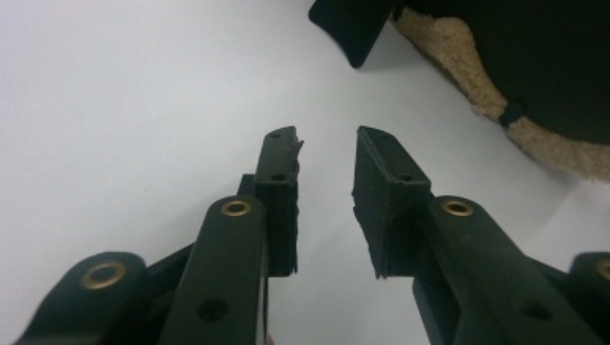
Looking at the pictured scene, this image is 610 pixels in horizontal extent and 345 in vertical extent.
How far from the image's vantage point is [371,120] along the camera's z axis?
0.573 ft

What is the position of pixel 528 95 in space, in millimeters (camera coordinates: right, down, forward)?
(109, -38, 166)

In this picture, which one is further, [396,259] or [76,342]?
[396,259]

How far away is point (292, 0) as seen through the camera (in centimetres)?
21.6

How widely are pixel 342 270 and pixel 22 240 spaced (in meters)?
0.118

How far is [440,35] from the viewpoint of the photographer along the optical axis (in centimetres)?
18.9

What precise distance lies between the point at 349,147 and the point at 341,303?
0.071 meters

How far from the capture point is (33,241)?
0.123m

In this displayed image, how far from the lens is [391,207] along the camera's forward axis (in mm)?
83

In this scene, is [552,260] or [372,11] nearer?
[552,260]

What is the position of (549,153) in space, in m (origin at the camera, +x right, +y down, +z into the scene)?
(0.121, -0.009, 0.168)

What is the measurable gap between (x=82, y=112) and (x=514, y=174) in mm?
208

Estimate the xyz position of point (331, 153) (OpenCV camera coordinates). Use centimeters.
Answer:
(1.3, -0.9, 16.1)

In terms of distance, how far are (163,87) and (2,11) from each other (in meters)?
0.098

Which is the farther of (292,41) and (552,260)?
(292,41)

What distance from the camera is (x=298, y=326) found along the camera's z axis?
121 mm

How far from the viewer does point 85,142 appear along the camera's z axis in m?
0.146

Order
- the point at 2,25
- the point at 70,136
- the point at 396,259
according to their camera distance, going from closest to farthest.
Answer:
the point at 396,259 < the point at 70,136 < the point at 2,25

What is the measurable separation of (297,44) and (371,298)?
141 millimetres

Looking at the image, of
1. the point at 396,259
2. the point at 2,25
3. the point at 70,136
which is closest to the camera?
the point at 396,259

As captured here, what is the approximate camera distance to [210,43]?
0.187m

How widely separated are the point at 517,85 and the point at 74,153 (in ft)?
0.679

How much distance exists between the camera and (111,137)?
0.149 metres
